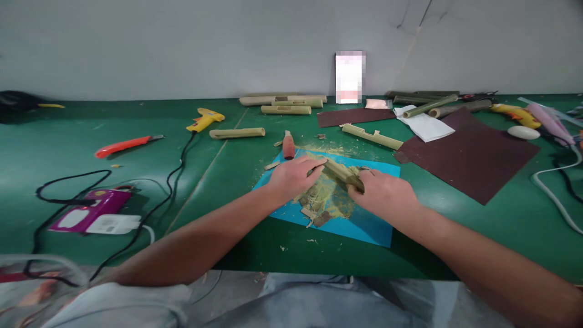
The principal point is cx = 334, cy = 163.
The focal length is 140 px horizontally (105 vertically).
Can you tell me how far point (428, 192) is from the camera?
29.7cm

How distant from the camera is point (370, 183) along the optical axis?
228 millimetres

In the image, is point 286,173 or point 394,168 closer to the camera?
point 286,173

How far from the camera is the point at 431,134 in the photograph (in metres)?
0.377

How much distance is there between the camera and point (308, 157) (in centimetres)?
28.3

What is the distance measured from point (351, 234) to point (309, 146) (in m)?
0.275

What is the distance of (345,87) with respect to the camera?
16.99 inches

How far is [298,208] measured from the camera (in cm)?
28.7

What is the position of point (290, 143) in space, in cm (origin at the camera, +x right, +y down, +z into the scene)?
(-11.0, -6.8, 36.5)

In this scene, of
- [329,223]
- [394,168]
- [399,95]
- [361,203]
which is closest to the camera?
[361,203]

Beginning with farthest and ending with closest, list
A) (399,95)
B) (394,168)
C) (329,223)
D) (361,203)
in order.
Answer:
(399,95) → (394,168) → (329,223) → (361,203)

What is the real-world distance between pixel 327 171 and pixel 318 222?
139 millimetres

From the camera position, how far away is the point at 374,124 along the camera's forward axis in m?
0.421

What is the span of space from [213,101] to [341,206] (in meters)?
0.654

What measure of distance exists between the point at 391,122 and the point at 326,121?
0.192 metres

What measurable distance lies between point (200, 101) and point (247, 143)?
35.9 cm

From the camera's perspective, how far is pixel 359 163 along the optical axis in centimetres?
34.1

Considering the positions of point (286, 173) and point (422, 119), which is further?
point (422, 119)

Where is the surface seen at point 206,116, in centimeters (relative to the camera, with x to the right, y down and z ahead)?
(-39.2, -19.0, 44.3)

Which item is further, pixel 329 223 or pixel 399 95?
pixel 399 95

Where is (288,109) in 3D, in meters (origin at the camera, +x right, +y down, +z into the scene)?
(-0.140, -0.221, 0.445)

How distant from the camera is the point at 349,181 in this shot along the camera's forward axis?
0.293 meters

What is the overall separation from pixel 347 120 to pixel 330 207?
327mm
